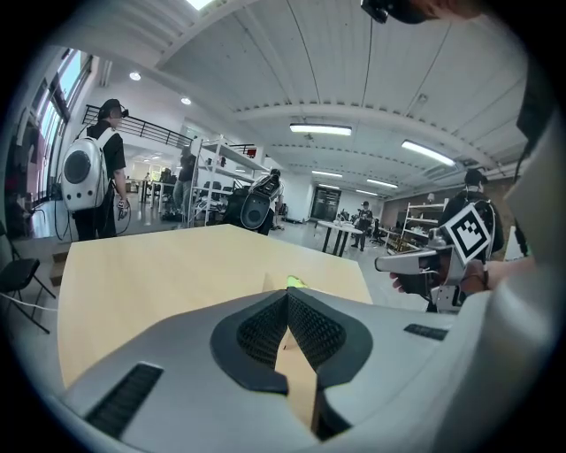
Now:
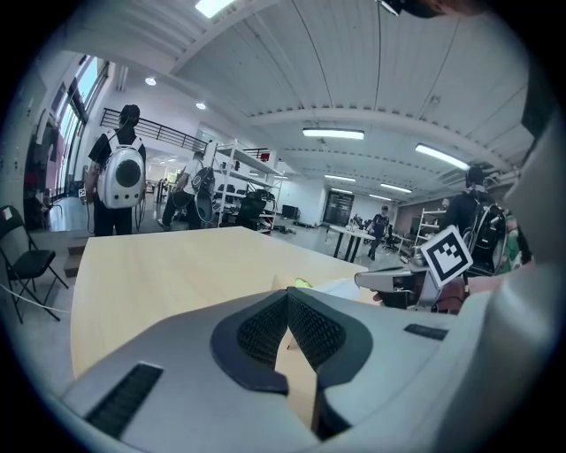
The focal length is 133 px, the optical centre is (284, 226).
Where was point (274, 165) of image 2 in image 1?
[261, 161]
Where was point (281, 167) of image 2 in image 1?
[268, 163]
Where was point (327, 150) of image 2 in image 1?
[314, 146]
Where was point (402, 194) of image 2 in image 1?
[388, 189]
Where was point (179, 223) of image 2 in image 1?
[165, 223]
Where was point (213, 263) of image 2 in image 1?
[202, 263]
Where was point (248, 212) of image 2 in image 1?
[235, 210]
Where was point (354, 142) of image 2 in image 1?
[341, 138]
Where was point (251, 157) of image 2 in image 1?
[238, 153]
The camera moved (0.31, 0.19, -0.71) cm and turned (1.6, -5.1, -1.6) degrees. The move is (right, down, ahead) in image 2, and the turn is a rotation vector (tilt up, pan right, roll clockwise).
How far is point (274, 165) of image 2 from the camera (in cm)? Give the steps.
Same point in image 1: (261, 161)
Lens distortion: small
Without the rotation = (261, 161) rotated by (-1.6, 5.1, 1.6) degrees = (275, 166)
Parallax in x = 275 - 274 = 1 px, too small to triangulate
Depth by eye ≈ 396.3 cm
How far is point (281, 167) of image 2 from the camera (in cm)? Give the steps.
Same point in image 1: (268, 163)
Lens distortion: small
Without the rotation = (268, 163) rotated by (-1.6, 5.1, 1.6) degrees = (282, 168)
Parallax in x = 282 - 281 = 1 px, too small to triangulate
Depth by eye ≈ 547.4 cm
